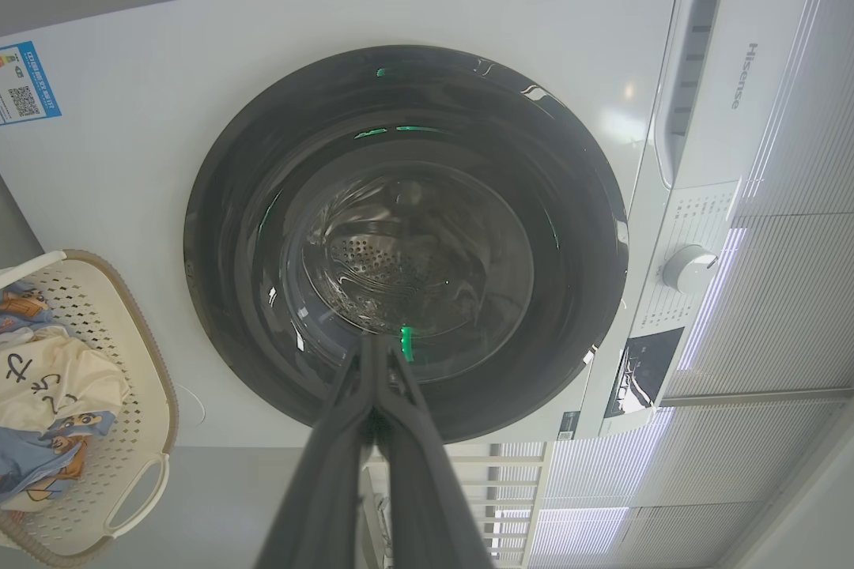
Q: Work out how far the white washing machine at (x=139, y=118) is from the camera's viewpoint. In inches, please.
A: Estimated at 14.7 inches.
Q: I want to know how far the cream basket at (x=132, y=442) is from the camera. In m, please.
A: It's roughly 0.507 metres from the lens.
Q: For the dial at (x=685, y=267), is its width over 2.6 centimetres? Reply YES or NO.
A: YES
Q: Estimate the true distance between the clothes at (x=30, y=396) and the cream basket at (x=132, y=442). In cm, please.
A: Just about 15.0 centimetres.
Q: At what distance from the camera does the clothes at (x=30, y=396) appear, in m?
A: It's roughly 0.391 metres from the lens.
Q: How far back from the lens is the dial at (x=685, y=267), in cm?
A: Roughly 42.6 centimetres.
